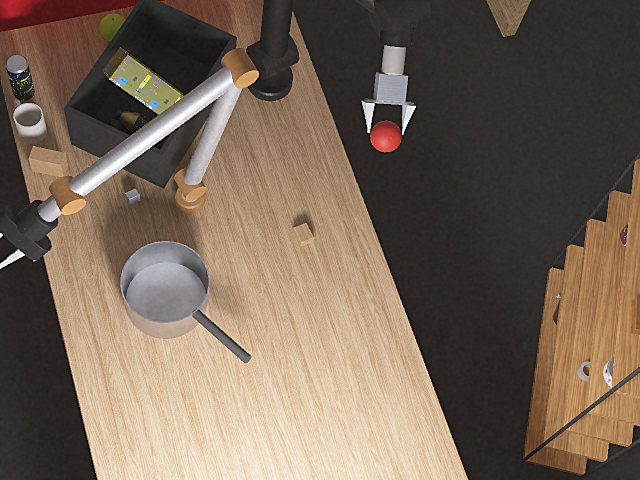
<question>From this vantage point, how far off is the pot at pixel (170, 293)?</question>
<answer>It's 2.50 m away.</answer>
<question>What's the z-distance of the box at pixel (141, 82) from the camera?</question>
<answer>2.45 m, roughly.</answer>
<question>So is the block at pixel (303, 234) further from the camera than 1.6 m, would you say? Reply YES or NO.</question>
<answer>YES</answer>
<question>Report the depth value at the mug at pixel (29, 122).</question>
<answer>Looks like 2.64 m.</answer>
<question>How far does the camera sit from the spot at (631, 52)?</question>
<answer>3.73 m.</answer>
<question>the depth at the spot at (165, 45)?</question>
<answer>Roughly 2.78 m from the viewpoint.</answer>
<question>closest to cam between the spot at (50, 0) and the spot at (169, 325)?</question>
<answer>The spot at (169, 325) is closest.</answer>
